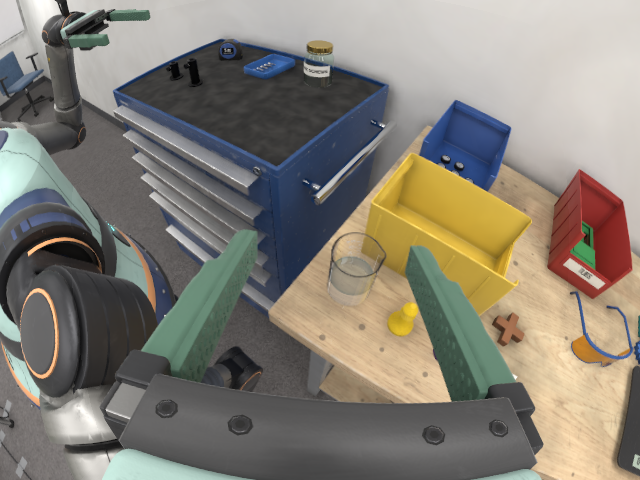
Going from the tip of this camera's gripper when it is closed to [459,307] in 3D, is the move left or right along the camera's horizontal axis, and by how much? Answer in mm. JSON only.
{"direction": "right", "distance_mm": 46}

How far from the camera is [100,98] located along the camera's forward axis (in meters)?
2.12

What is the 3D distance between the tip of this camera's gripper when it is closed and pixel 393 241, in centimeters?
30.9

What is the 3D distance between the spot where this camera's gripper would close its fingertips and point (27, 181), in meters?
0.30

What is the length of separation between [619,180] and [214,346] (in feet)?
2.94

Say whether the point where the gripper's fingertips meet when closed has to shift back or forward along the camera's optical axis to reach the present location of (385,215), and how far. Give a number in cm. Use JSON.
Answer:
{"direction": "forward", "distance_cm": 26.4}

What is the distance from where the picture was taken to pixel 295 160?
574 mm

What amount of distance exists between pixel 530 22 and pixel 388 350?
2.319 ft

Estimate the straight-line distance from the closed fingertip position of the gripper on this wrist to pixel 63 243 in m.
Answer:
0.23

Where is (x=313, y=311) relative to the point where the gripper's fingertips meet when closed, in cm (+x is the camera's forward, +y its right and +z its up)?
(29.8, -1.7, -10.0)

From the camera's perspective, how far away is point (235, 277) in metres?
0.13

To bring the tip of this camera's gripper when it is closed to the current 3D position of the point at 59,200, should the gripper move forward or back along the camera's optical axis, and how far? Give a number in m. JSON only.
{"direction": "forward", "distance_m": 0.071}

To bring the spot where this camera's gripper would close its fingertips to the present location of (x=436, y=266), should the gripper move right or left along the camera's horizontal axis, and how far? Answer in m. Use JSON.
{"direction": "right", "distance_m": 0.048}

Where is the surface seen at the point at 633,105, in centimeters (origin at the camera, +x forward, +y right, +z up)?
(39.9, 67.8, 29.1)

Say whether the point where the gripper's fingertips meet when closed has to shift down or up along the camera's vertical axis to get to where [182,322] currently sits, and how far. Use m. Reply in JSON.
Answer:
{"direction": "down", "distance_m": 0.019}

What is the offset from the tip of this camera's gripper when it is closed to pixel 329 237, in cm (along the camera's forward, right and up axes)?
(84.0, 2.3, 1.4)

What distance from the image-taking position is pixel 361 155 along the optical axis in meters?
0.69

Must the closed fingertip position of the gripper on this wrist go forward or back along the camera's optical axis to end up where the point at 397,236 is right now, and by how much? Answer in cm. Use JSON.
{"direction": "forward", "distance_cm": 27.9}

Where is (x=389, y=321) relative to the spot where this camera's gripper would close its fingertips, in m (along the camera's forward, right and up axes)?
(0.286, 0.096, -0.115)

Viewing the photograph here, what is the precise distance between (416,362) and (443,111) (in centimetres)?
63.1
